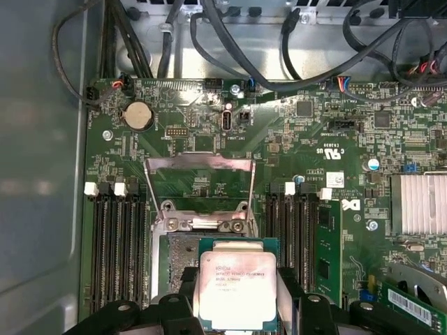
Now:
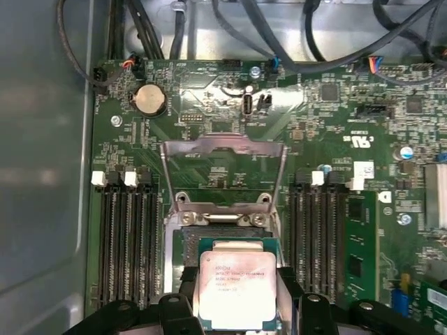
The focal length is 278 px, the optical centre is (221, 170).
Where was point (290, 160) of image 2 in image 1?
[267, 171]
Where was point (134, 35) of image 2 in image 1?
[124, 55]
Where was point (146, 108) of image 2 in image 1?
[134, 124]
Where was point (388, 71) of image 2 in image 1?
[358, 88]
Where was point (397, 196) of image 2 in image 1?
[366, 204]
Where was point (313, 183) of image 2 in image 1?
[286, 193]
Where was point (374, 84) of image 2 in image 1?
[345, 101]
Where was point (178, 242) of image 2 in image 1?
[164, 246]
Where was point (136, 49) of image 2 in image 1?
[126, 68]
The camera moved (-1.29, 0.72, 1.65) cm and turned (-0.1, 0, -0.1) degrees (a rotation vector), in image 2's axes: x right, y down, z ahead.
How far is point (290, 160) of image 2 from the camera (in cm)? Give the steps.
In image 1: (267, 171)
Lens distortion: small
With the camera's turn undone = (267, 171) rotated by (0.1, 0, 0.1) degrees = (267, 171)
Disparity in x = 267 − 290 = -23 px
Pixels from centre = 267 − 221 = 46 px
Depth = (focal length × move right − pixels from centre × move ahead) ÷ disparity = (278 × (-1.29) − 46 × 1.65) ÷ (-23) = (-358.62 − 75.9) ÷ (-23) = -434.52 ÷ (-23) = 18.9 cm
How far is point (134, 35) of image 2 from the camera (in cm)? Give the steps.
In image 1: (124, 55)
Lens distortion: small
With the camera's turn undone = (124, 55) rotated by (0.1, 0, 0.1) degrees = (124, 54)
Disparity in y = 54 − 35 = 19 px
Pixels from centre = 54 − 170 = -116 px
Depth = (focal length × move down − pixels from centre × move ahead) ÷ disparity = (278 × 0.72 − (-116) × 1.65) ÷ 19 = (200.16 − (-191.4)) ÷ 19 = 391.56 ÷ 19 = 20.6 cm
